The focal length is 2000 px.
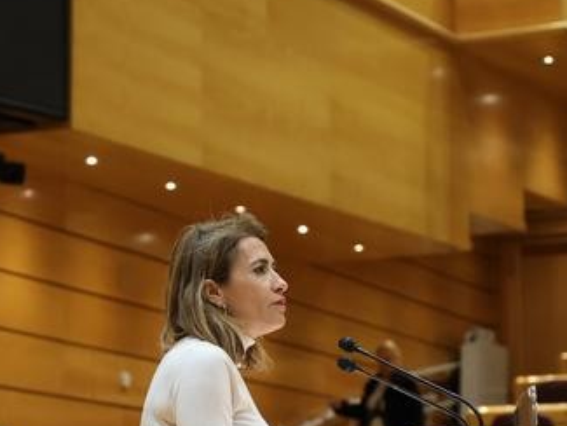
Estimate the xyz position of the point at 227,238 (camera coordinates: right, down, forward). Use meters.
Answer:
(-0.09, 0.04, 3.09)

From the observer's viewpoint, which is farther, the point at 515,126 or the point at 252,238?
the point at 515,126

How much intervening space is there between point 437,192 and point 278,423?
1.83 m

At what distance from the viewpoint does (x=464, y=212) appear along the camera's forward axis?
13480mm

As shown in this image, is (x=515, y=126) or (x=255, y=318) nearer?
(x=255, y=318)

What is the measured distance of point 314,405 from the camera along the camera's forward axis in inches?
530

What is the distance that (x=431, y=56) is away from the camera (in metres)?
13.1

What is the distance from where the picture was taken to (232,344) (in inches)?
120

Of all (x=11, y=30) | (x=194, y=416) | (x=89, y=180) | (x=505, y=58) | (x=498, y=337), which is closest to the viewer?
(x=194, y=416)

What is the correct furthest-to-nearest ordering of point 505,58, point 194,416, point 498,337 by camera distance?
point 498,337 → point 505,58 → point 194,416

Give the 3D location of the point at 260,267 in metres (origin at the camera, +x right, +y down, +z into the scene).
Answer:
(-0.03, 0.08, 3.09)

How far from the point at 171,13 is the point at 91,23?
31.2 inches

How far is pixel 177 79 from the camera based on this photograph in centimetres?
1045

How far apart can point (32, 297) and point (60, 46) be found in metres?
1.95

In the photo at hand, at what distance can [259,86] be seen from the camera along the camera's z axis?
11.2 m

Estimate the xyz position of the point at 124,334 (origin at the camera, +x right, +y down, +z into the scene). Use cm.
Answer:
(-91, 70, 1151)

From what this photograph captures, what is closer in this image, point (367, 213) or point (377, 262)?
point (367, 213)

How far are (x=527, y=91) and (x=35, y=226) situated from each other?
4.87m

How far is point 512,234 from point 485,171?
2.52m

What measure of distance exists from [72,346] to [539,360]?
6.25 meters

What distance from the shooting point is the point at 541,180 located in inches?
590

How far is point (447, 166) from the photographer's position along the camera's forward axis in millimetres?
13328

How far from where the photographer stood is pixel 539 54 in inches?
540
